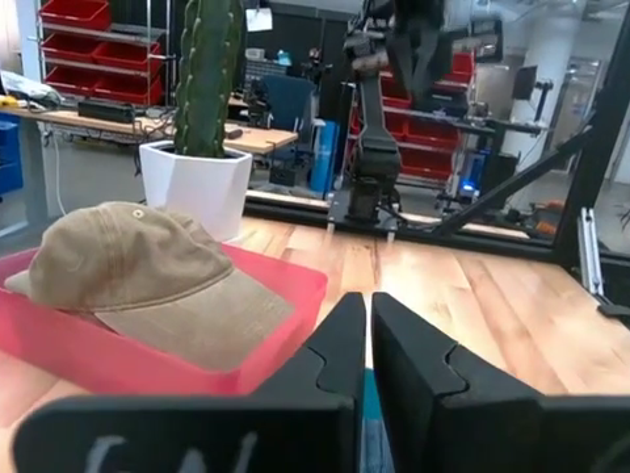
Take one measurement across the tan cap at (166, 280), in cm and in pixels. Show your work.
Physical size ≈ 18.6 cm
Opposite edges: (43, 232), (279, 325)
Size in the image = √((279 − 43)² + (325 − 232)²) = 254 px
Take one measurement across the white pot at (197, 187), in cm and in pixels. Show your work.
Physical size ≈ 13.1 cm
Opposite edges: (144, 184), (244, 197)
Size in the image = √((244 − 144)² + (197 − 184)²) = 101 px
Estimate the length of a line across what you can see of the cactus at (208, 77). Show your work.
Physical size ≈ 6.7 cm
Opposite edges: (180, 74), (236, 80)
Size in the image = √((236 − 180)² + (80 − 74)²) = 56 px
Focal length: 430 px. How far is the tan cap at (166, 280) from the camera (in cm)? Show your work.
Depth = focal length × physical size ÷ size in the image = 430 × 18.6 ÷ 254 = 31.5 cm
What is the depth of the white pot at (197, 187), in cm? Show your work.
Depth = focal length × physical size ÷ size in the image = 430 × 13.1 ÷ 101 = 55.8 cm
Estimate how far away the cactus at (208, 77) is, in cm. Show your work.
Depth = focal length × physical size ÷ size in the image = 430 × 6.7 ÷ 56 = 51.4 cm
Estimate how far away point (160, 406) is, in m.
0.035
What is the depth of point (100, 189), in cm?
358.2
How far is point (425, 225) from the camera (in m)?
0.799
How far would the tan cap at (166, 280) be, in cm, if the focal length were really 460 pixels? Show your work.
Depth = focal length × physical size ÷ size in the image = 460 × 18.6 ÷ 254 = 33.7 cm
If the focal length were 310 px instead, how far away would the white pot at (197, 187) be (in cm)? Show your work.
Depth = focal length × physical size ÷ size in the image = 310 × 13.1 ÷ 101 = 40.2 cm
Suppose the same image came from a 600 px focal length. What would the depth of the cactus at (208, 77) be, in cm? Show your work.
Depth = focal length × physical size ÷ size in the image = 600 × 6.7 ÷ 56 = 71.8 cm
